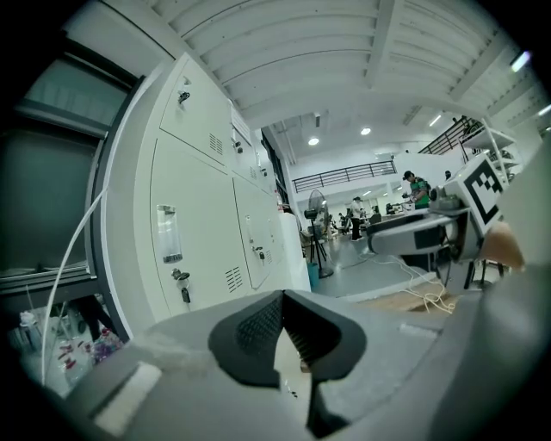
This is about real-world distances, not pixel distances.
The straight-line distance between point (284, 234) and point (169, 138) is 36.2 in.
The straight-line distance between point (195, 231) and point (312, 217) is 77.6 in.
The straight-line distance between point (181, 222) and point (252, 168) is 21.4 in.
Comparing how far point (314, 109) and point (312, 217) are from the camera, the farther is point (312, 217).
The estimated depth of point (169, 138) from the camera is 8.4 in.
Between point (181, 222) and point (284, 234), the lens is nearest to point (181, 222).
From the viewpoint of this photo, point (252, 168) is 26.8 in away.
